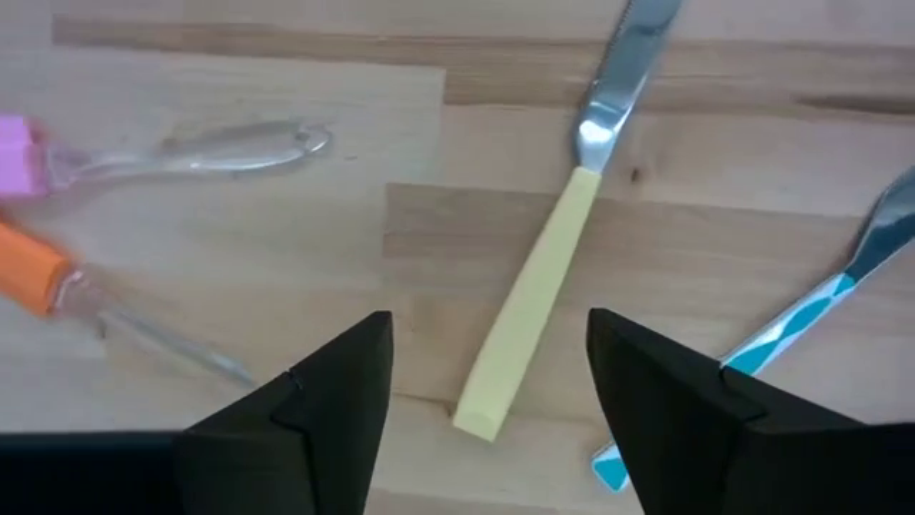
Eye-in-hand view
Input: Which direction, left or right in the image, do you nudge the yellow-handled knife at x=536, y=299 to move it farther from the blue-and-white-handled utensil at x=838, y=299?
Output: Left
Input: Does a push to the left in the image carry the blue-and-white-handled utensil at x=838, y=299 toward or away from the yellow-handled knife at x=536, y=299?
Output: Toward
